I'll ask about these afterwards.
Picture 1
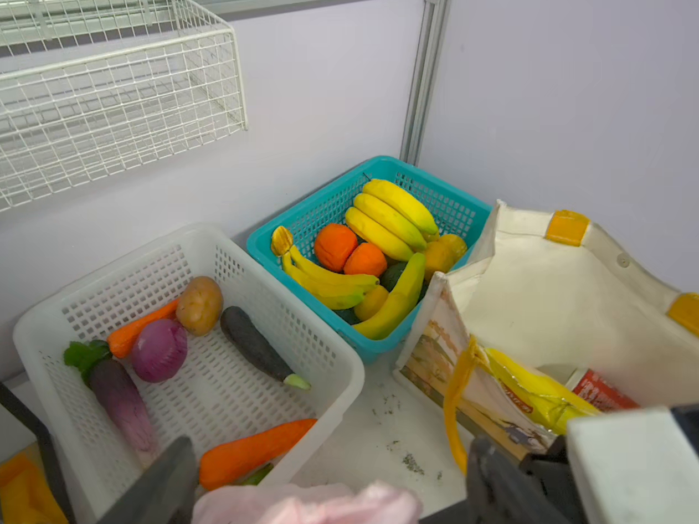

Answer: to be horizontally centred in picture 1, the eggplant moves right.
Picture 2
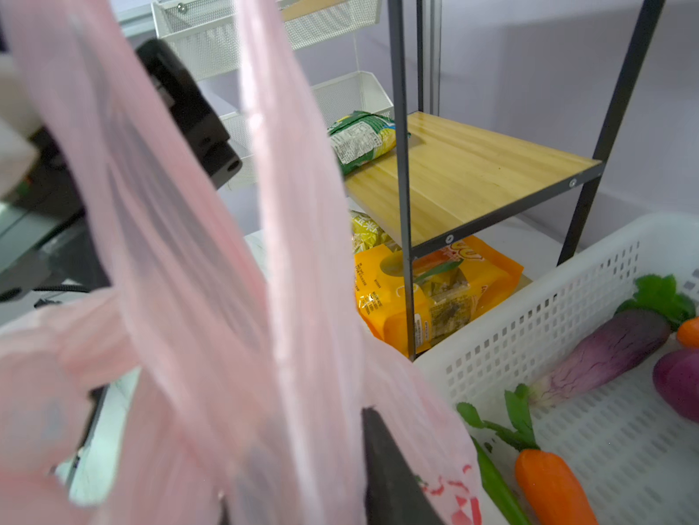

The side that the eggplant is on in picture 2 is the right.
